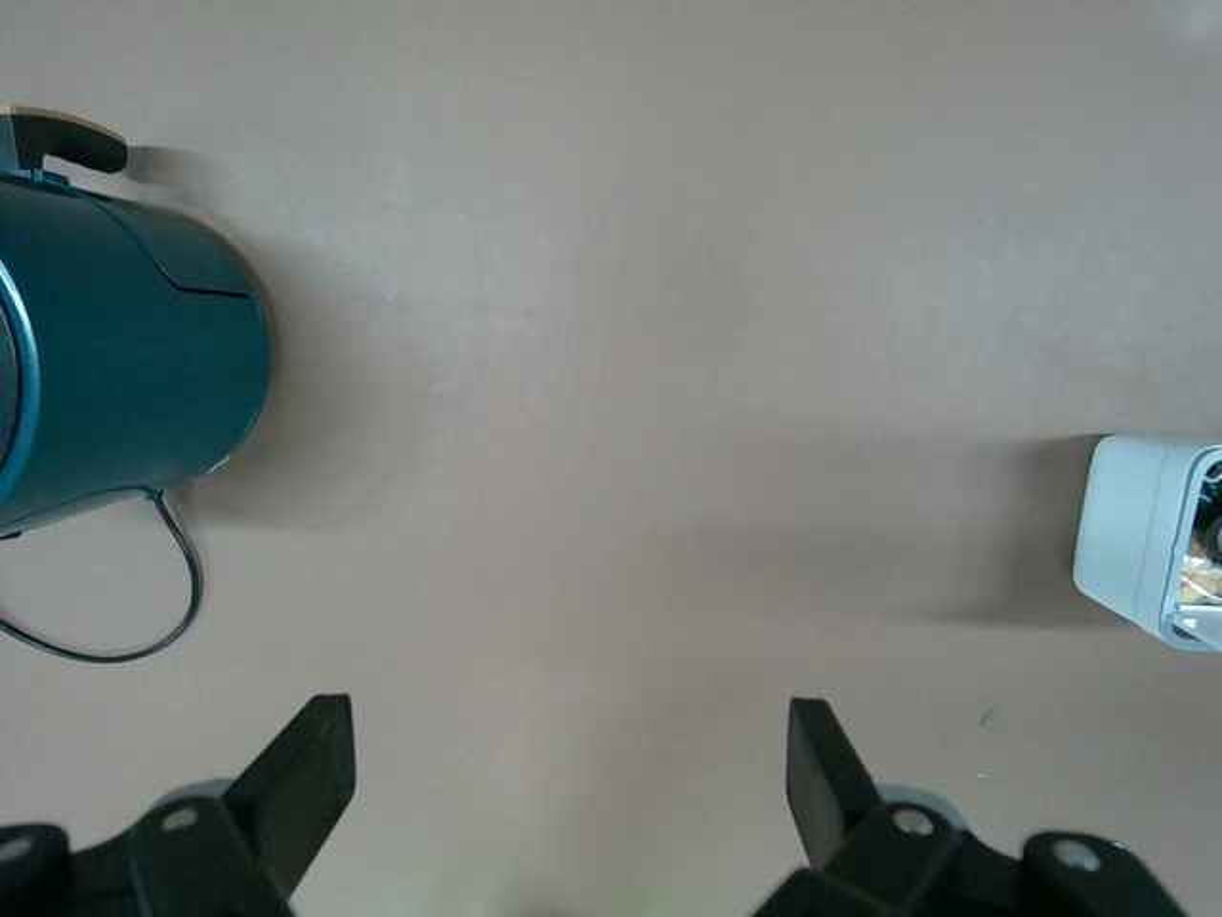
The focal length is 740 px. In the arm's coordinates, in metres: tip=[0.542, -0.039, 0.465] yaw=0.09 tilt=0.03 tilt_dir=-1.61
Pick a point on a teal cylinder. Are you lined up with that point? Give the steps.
Teal cylinder: at (134, 329)
Going straight down, the gripper lands at: (607, 475)
Offset right in the picture ≈ -0.279 m
Offset up in the picture ≈ 0.118 m
Picture right, in the arm's axes = (cos(yaw), sin(yaw)) = (cos(0.09), sin(0.09)) = (0.996, 0.090)
Picture up, in the arm's axes = (-sin(yaw), cos(yaw)) = (-0.090, 0.996)
Move = offset right × picture right + offset up × picture up = -0.279 × (0.996, 0.090) + 0.118 × (-0.090, 0.996) = (-0.289, 0.092) m
Target = tip + move = (0.542, -0.039) + (-0.289, 0.092) = (0.253, 0.053) m
Distance to move = √((-0.289)² + 0.092²) = 0.303 m
Lined up (within 0.02 m)? 0.303 ≥ 0.02, so no
